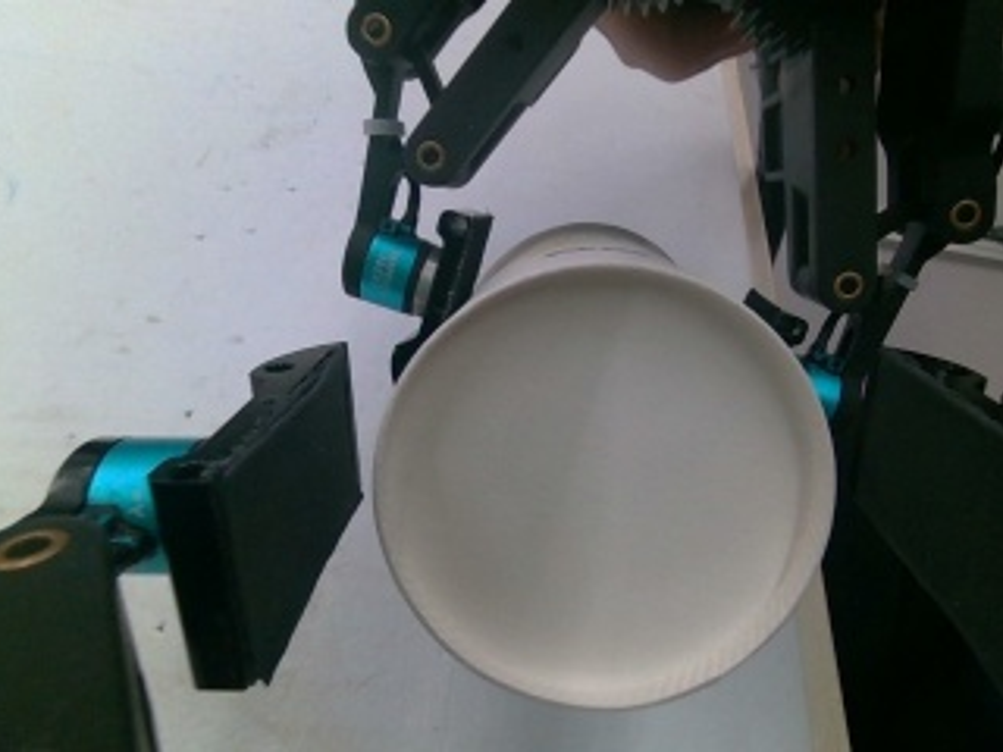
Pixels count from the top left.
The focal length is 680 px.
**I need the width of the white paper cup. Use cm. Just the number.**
5.5

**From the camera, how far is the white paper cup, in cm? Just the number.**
8.3

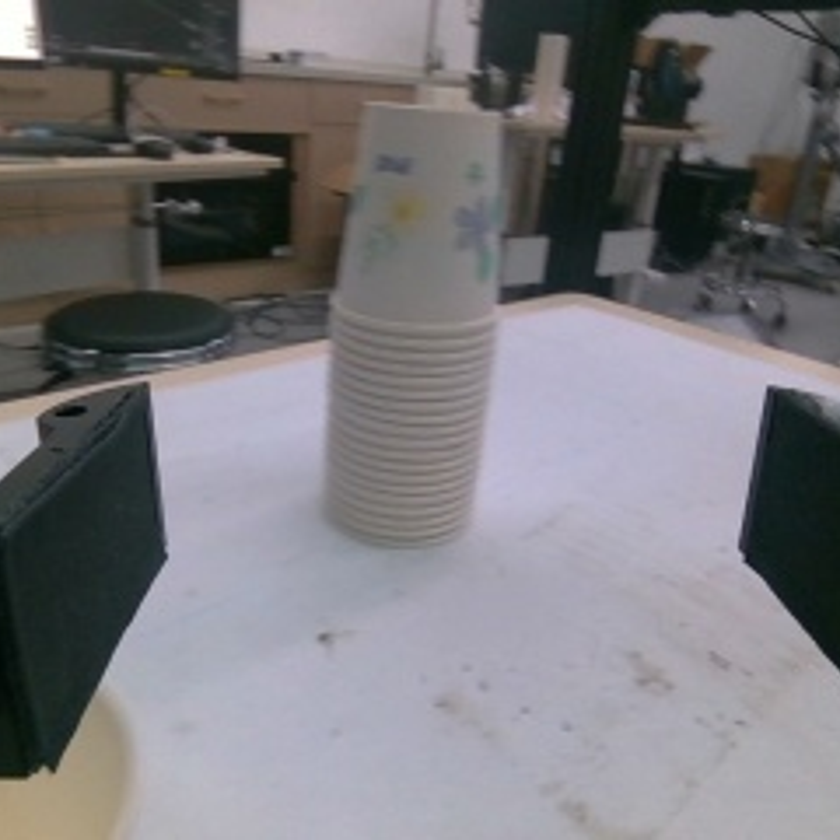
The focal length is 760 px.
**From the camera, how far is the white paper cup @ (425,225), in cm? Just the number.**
28.3

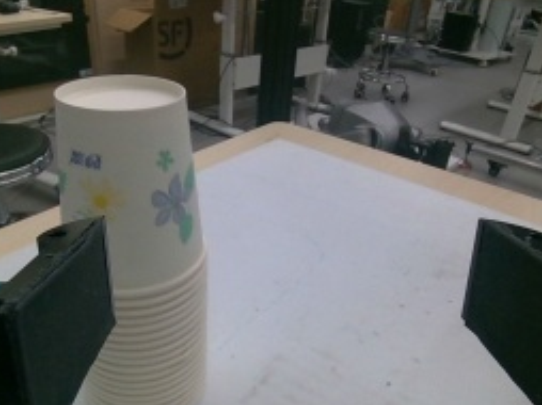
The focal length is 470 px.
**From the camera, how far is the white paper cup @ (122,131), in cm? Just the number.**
17.4

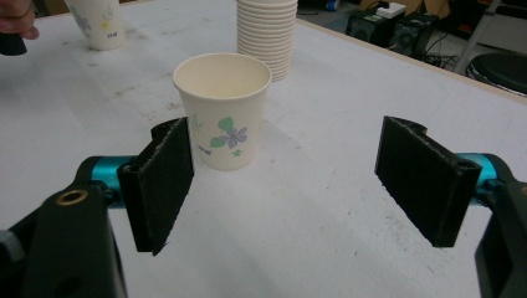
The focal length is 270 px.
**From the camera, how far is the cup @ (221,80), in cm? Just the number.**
23.4

